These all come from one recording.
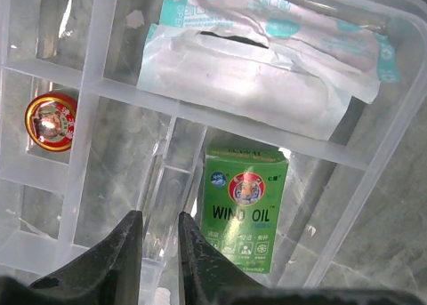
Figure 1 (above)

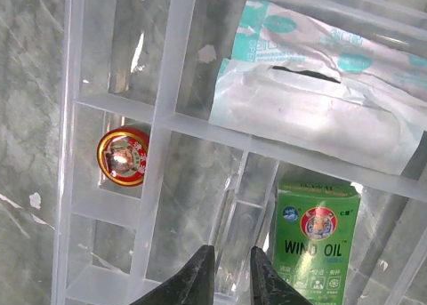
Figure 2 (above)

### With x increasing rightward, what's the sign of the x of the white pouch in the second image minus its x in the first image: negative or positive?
Positive.

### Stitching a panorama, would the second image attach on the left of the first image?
Yes.

